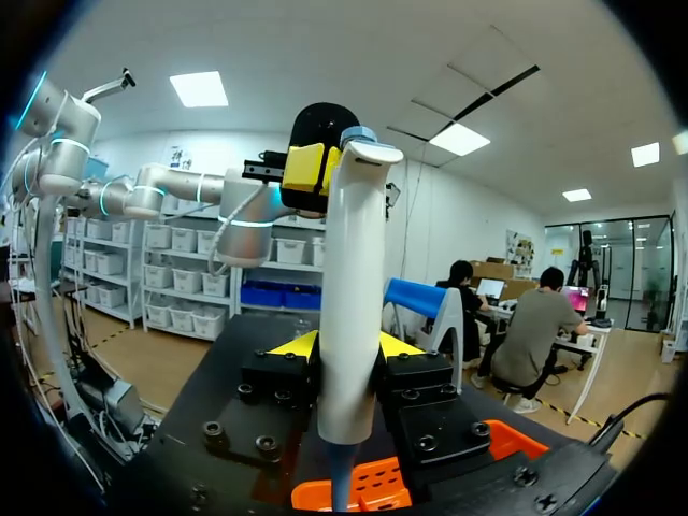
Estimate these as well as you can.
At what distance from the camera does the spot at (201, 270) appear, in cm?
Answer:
221.5 cm
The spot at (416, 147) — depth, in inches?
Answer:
109.6 in
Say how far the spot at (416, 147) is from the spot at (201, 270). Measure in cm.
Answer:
314.0 cm
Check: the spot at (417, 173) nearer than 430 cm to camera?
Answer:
Yes
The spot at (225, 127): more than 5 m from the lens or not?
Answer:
No
